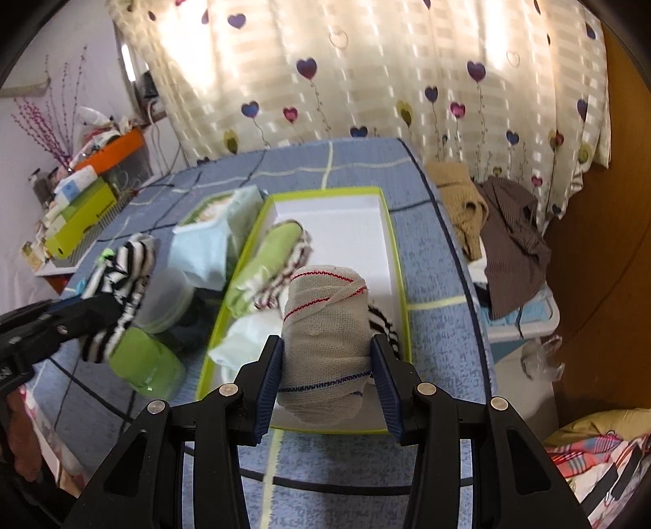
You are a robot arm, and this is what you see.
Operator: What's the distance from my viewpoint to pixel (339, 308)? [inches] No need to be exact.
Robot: 5 in
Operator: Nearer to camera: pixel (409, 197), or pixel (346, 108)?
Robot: Pixel (409, 197)
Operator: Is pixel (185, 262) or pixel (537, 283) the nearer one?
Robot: Pixel (185, 262)
